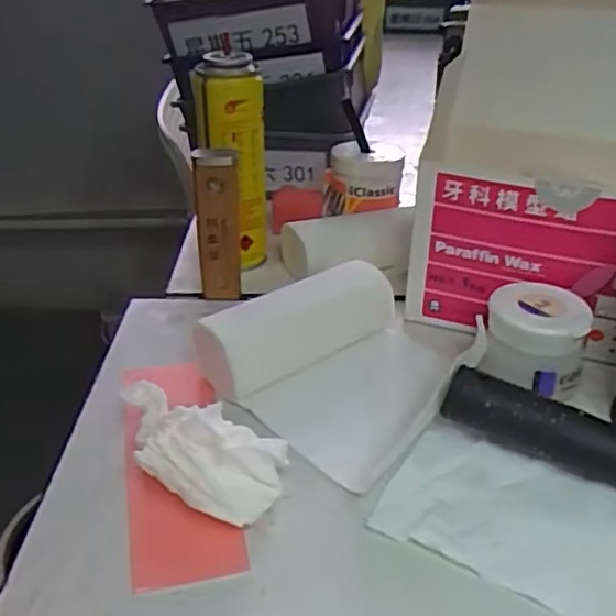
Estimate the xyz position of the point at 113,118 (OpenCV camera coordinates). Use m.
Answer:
(-0.331, -0.324, 1.174)

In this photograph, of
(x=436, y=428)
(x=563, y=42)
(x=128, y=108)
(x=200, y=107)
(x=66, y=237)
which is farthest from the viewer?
(x=66, y=237)

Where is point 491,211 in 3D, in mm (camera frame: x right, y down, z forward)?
(99, -52, 376)

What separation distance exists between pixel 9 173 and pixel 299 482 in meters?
1.228

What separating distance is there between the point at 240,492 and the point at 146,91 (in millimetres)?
920

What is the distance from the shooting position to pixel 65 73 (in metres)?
1.091

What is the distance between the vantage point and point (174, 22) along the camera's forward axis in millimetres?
486

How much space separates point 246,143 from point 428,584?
0.277 metres

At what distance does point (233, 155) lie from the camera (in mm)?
397

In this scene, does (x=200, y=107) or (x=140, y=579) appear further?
(x=200, y=107)

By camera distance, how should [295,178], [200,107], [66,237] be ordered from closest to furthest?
[200,107] < [295,178] < [66,237]

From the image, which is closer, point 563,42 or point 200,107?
point 563,42

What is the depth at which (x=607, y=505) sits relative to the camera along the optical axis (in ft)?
1.021

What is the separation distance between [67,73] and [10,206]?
1.459 ft

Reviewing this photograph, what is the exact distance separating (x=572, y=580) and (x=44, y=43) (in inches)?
40.71

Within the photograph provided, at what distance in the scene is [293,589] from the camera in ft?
0.916

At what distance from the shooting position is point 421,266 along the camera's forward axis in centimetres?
41.5

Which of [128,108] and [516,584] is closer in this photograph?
[516,584]

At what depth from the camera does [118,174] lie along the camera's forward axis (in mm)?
1340

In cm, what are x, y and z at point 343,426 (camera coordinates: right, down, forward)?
(1.8, 5.9, 35.1)

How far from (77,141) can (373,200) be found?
3.039 feet

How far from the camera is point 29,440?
1550mm

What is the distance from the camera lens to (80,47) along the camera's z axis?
1025mm
